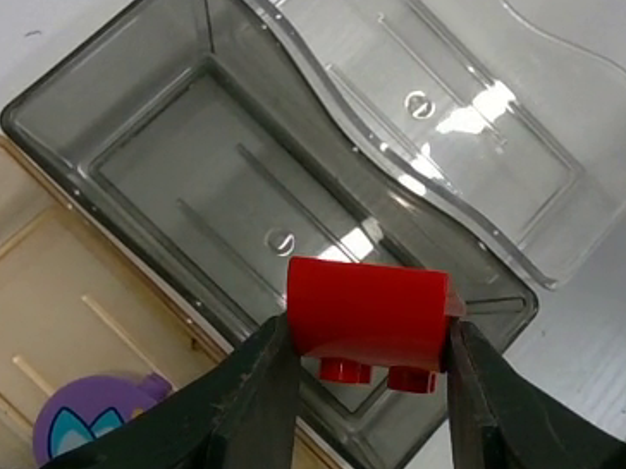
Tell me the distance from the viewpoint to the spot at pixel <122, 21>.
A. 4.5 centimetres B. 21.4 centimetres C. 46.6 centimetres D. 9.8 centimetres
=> B.
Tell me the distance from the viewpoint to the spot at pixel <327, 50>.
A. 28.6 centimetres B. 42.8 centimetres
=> A.
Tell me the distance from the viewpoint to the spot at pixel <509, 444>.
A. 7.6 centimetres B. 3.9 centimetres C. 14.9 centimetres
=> A.
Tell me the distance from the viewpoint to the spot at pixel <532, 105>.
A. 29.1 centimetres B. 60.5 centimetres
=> A.
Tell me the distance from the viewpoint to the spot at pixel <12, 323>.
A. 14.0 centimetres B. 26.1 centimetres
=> B.
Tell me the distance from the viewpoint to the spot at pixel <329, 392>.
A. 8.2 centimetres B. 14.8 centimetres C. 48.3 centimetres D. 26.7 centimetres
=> D.
